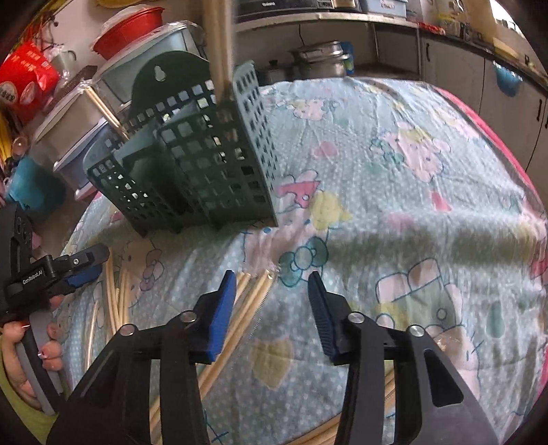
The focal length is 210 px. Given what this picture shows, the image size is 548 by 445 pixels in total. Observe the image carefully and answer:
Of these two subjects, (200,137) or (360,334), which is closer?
(360,334)

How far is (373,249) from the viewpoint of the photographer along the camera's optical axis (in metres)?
0.135

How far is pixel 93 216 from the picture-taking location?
0.294 m

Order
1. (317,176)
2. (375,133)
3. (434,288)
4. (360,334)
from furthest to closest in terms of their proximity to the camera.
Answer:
1. (375,133)
2. (317,176)
3. (434,288)
4. (360,334)

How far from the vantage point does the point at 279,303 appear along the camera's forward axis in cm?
13.4

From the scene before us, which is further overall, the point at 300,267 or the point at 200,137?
the point at 300,267

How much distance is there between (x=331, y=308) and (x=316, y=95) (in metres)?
0.389

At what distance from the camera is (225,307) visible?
9.1cm

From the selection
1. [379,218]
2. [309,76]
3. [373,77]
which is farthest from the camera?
[373,77]

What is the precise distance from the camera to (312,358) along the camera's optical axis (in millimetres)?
107

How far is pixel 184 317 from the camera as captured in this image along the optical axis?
73 millimetres

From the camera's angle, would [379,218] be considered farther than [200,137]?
Yes

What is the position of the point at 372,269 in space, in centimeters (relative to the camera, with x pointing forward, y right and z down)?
(13.1, 6.7, 3.2)

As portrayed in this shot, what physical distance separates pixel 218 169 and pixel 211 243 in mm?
69

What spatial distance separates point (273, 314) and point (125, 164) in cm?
16.2

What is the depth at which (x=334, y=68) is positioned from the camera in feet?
2.168

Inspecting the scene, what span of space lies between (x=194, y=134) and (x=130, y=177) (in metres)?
0.081

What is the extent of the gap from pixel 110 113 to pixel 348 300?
0.287 metres

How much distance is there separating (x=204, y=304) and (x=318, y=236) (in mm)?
94

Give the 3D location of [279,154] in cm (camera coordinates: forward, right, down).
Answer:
(23.9, 0.6, -8.0)

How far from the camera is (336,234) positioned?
14.7 centimetres

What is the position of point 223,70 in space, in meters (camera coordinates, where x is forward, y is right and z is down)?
(0.083, -0.025, -0.076)

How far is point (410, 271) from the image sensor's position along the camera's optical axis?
0.121m
